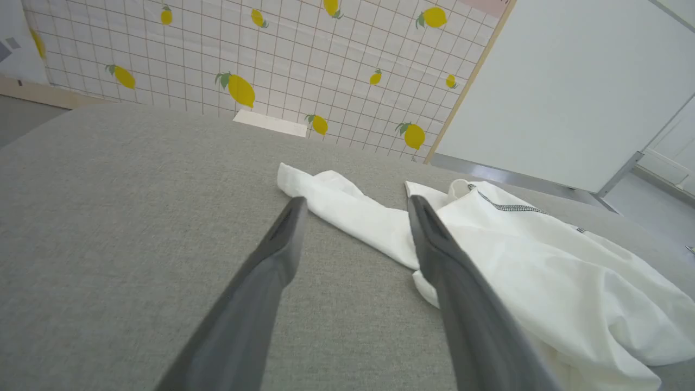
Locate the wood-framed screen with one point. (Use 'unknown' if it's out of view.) <271, 65>
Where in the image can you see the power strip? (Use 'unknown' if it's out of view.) unknown
